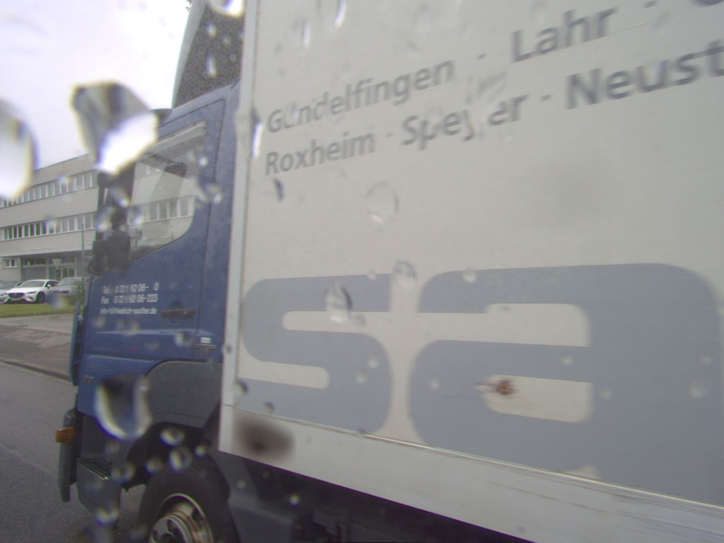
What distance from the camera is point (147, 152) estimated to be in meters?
2.66

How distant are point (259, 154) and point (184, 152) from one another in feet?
4.76

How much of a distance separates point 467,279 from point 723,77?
2.64ft

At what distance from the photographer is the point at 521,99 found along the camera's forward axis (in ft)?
3.80

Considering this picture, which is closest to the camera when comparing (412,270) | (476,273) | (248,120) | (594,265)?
(594,265)

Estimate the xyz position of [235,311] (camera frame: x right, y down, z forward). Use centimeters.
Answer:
(-53, 16, 189)

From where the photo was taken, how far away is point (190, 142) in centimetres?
254

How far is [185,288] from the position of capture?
2110 millimetres

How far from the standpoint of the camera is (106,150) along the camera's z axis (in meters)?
2.42

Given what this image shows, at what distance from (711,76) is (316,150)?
107cm

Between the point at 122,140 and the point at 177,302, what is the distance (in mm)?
894

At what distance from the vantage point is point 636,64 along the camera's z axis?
1.05m

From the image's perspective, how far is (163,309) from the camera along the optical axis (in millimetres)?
2174

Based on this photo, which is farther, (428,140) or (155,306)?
(155,306)

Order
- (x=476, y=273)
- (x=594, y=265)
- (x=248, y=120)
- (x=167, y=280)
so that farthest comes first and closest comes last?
(x=167, y=280), (x=248, y=120), (x=476, y=273), (x=594, y=265)

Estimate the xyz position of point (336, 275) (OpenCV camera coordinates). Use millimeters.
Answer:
(-95, 14, 1685)

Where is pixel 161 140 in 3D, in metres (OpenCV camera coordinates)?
(-1.10, -0.69, 2.49)

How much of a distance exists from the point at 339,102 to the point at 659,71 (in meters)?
0.89

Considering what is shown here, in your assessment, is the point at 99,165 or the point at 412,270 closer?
the point at 412,270

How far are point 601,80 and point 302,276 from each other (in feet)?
3.11

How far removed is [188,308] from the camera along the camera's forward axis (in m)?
2.04

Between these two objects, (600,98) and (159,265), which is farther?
(159,265)

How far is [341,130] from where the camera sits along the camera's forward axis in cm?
134
